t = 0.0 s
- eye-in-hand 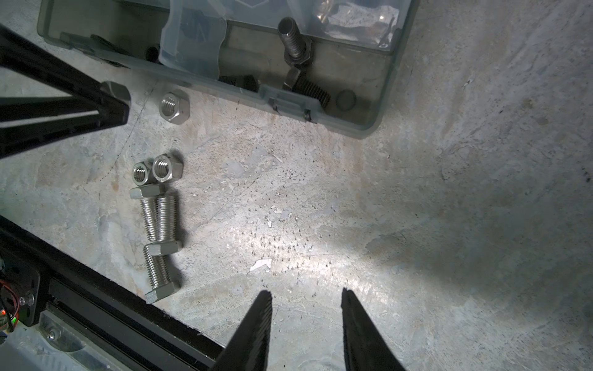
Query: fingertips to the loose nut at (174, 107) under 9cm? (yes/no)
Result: no
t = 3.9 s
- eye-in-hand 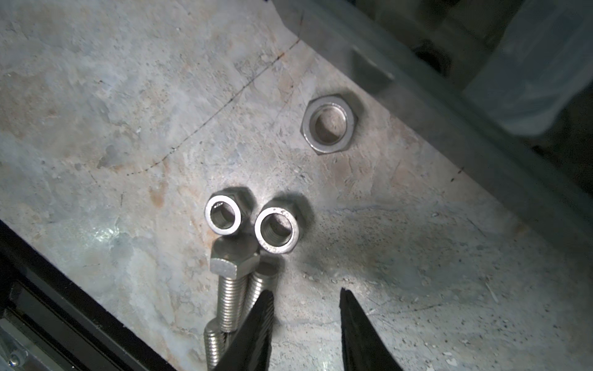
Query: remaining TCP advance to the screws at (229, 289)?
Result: Still 1.3cm.
